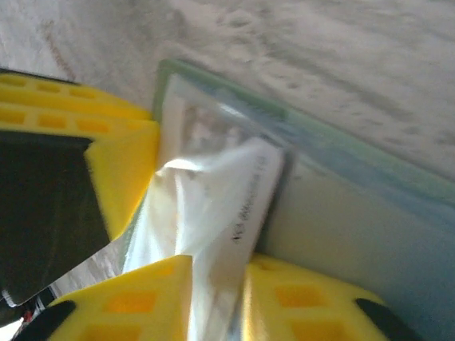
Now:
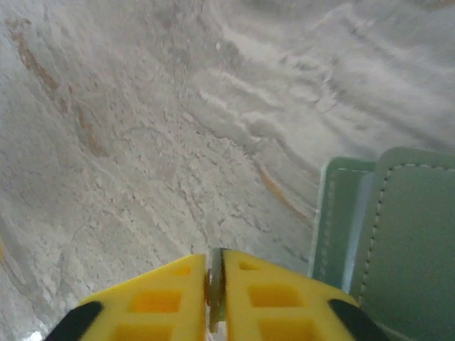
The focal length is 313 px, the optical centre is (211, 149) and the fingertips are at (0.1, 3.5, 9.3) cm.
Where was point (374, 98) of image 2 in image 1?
[304, 47]
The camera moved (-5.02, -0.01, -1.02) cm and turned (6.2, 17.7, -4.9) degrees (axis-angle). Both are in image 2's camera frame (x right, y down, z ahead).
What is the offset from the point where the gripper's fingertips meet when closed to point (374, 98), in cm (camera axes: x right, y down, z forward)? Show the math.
Same point in image 1: (304, 47)
Lens distortion: small
Corrected for the turn = (304, 47) rotated by (-6.2, -17.7, 4.9) degrees = (210, 91)
Parallax in x = 210 - 374 = -164 px
Pixels from centre = 210 - 211 = -1 px
Depth = (focal length · move right - pixels from centre · move ahead) / parallax = (313 · (-5.02) - (-1) · (-1.02)) / (-164) = (-1571.26 - 1.02) / (-164) = -1572.28 / (-164) = 9.6 cm
Right of the camera = (x - centre x) · depth / focal length = (374 - 211) · 9.6 / 313 = 5.0 cm
Down from the camera = (y - centre y) · depth / focal length = (98 - 149) · 9.6 / 313 = -1.6 cm
From the fingertips = (right, down, depth) - fingertips = (5.0, -1.6, 9.6) - (0.1, 3.5, 9.3) = (4.9, -5.1, 0.3) cm
Between the fingers? no
